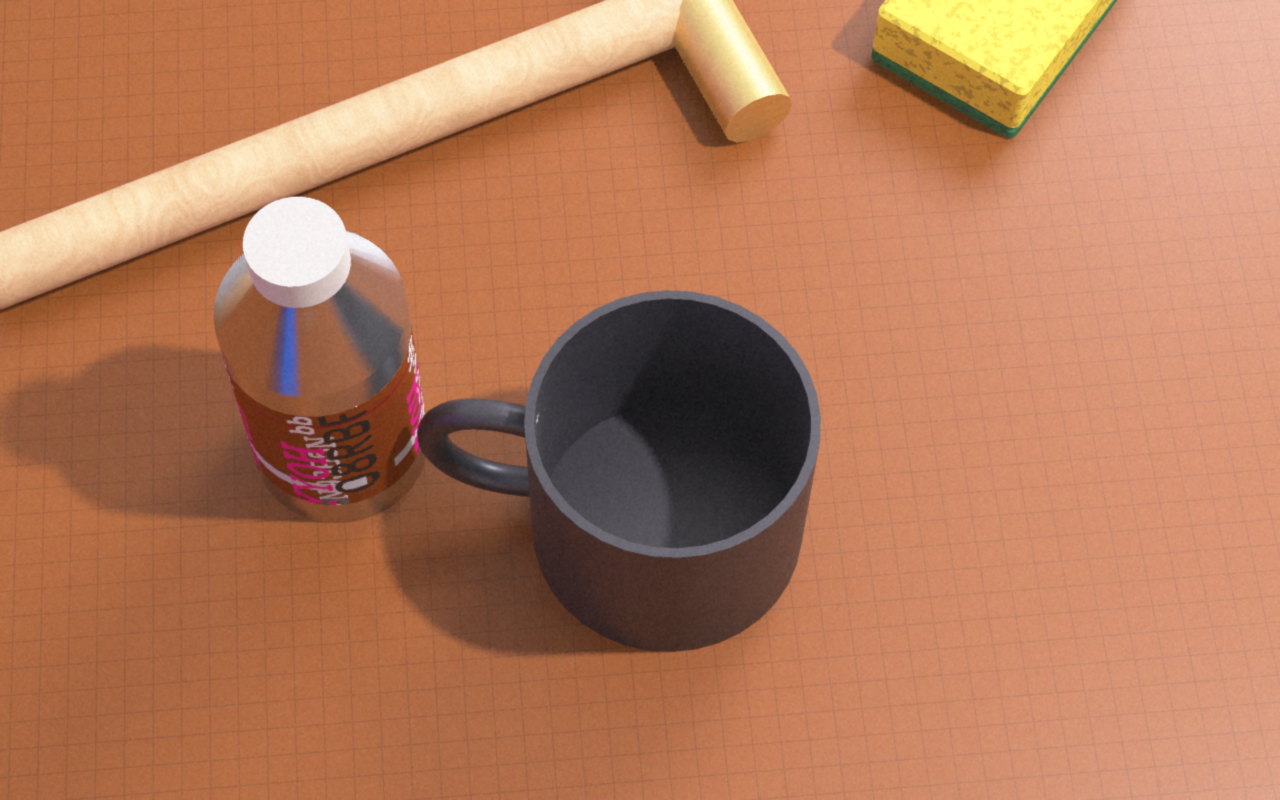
Input: How far away does the surface at (1074,482) sit from the point where this was shot? No need to be exact. Don't use digits.
Output: eighty-three centimetres
Input: What's the camera's distance to the bottle at pixel (322,363)? No need to be exact. Don't use digits.
Output: seventy-three centimetres
Input: Judging from the image, how far is the bottle at pixel (322,363) from the mug at pixel (656,466)? No need to be exact. Don't use digits.
Output: fourteen centimetres
